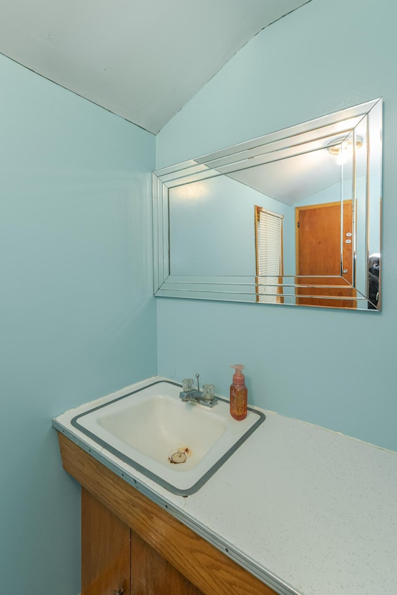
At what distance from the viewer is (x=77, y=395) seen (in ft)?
3.53

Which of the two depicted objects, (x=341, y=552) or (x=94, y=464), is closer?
(x=341, y=552)

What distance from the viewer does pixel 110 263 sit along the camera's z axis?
1.17 m

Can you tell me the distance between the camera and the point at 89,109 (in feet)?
3.51

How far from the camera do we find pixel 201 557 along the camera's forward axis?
596 mm

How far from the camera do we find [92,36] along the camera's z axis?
87 cm

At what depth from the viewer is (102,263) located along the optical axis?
1.14 metres

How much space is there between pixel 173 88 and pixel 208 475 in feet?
4.40

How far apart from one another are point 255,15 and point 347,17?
0.92ft

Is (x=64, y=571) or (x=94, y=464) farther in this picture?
(x=64, y=571)

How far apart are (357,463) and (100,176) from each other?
129cm

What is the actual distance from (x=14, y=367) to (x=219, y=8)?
1283mm

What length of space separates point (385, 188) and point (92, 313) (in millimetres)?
1055

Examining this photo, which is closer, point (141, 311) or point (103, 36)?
point (103, 36)

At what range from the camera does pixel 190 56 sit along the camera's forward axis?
100cm

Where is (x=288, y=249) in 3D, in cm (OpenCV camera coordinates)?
(31, -16, 96)

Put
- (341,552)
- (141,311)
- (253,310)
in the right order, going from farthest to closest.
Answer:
1. (141,311)
2. (253,310)
3. (341,552)

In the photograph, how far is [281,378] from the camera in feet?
3.28

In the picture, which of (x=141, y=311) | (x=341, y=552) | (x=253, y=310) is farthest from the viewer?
(x=141, y=311)

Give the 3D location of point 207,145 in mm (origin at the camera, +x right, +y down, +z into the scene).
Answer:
(36, -610, 1129)

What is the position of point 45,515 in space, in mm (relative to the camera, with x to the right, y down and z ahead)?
(-540, 772, 995)

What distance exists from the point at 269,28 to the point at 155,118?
0.53 metres

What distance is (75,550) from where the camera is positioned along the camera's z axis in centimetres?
109
